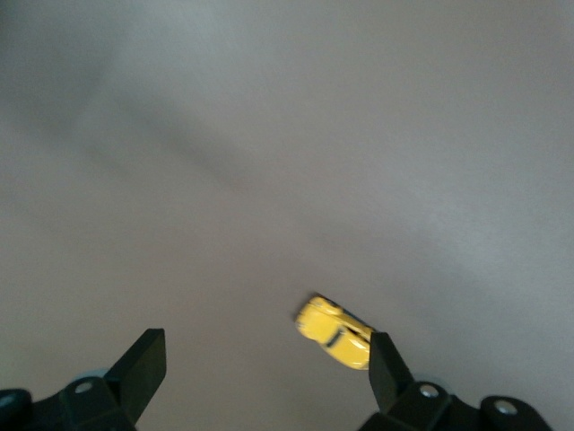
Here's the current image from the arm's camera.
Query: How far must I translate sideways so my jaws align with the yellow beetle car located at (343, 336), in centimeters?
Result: right: 6.7 cm
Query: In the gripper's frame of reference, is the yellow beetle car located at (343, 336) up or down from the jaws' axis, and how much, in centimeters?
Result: down: 7.9 cm
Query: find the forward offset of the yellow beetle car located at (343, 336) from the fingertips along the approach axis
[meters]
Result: roughly 0.196 m
